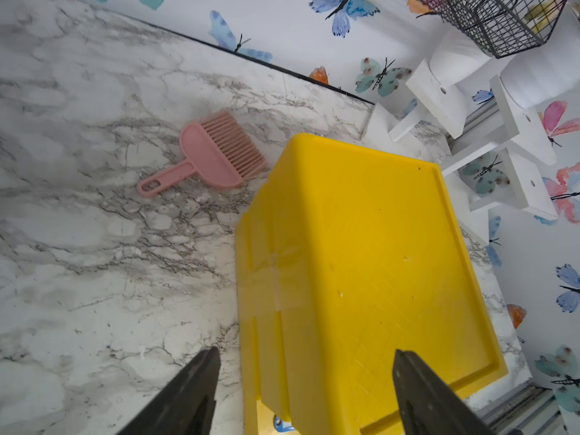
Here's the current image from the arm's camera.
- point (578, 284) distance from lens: 545 millimeters.
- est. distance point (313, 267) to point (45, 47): 470 millimeters.
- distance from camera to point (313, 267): 161 millimeters.
